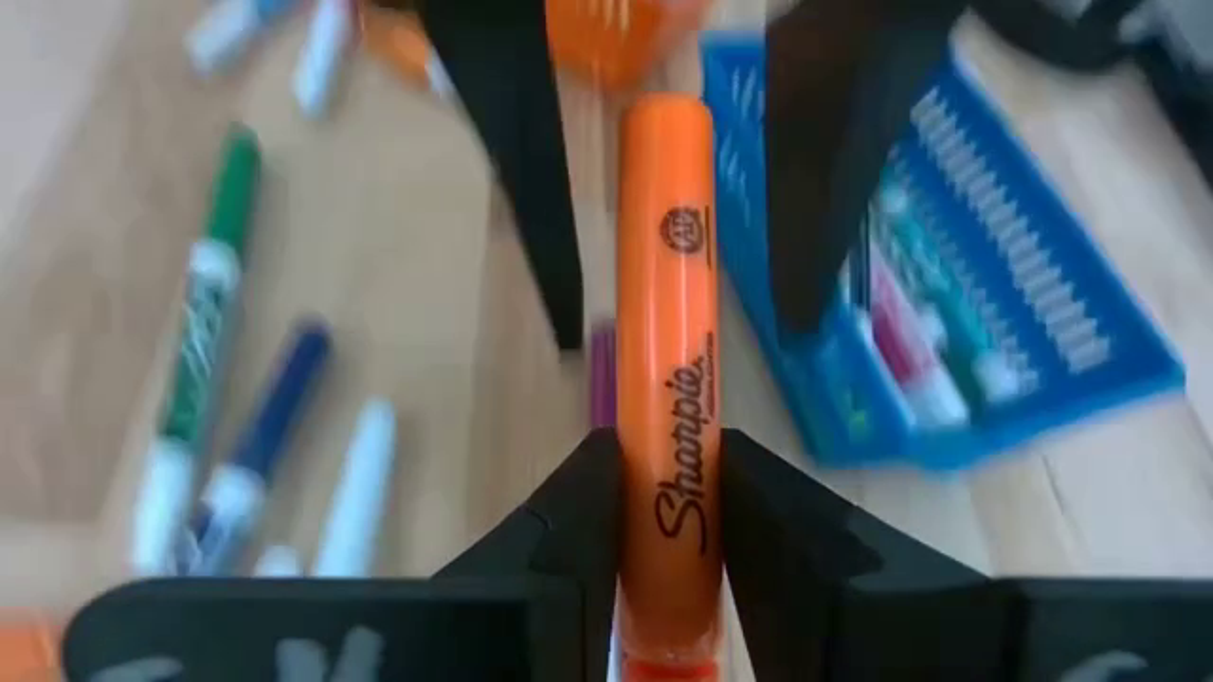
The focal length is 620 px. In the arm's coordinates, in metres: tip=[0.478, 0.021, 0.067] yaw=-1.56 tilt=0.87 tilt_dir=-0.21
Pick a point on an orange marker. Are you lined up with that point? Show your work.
Orange marker: pixel (668, 341)
Going straight down, the gripper lands at: (670, 449)
Error right in the picture ≈ -0.007 m
Error up in the picture ≈ 0.010 m
Picture right, in the arm's axes = (cos(yaw), sin(yaw)) = (cos(-1.56), sin(-1.56)) = (0.011, -1.000)
Picture up, in the arm's axes = (-sin(yaw), cos(yaw)) = (1.000, 0.011)
Move = error right * picture right + error up * picture up = -0.007 * (0.011, -1.000) + 0.010 * (1.000, 0.011) = (0.010, 0.007) m
New position = tip + move = (0.478, 0.021) + (0.010, 0.007) = (0.488, 0.028) m
Distance to move = sqrt(0.010^2 + 0.007^2) = 0.012 m
Lined up (within 0.02 m)? 0.012 < 0.02, so yes
